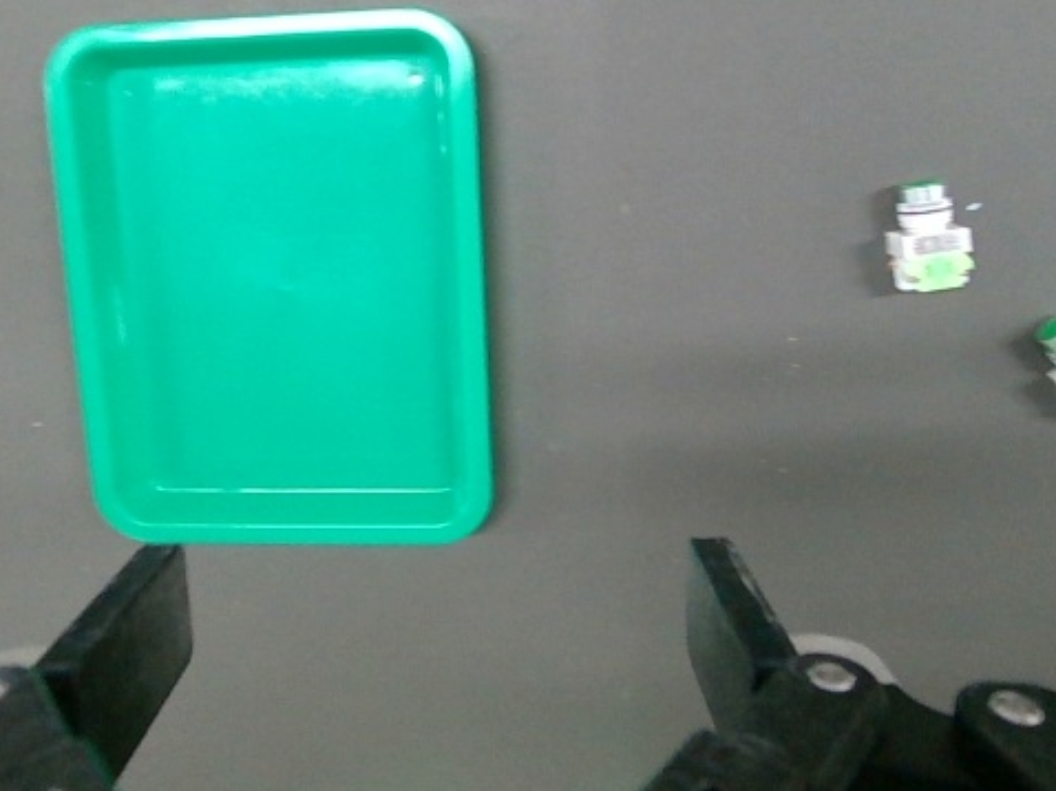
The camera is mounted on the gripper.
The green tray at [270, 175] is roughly 10 in across.
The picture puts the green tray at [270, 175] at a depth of 21 in.
